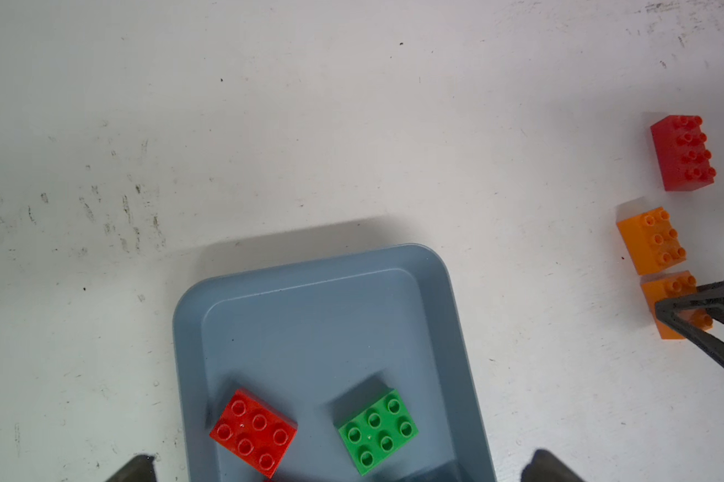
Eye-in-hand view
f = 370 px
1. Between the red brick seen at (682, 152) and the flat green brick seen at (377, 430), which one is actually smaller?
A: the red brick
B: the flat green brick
B: the flat green brick
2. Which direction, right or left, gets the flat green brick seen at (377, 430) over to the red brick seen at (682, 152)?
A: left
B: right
B: right
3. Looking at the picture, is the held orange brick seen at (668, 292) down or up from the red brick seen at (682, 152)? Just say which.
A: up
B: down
B: down
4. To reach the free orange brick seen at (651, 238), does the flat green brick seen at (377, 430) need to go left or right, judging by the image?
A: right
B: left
A: right
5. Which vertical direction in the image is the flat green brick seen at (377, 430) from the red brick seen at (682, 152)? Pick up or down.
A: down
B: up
A: down
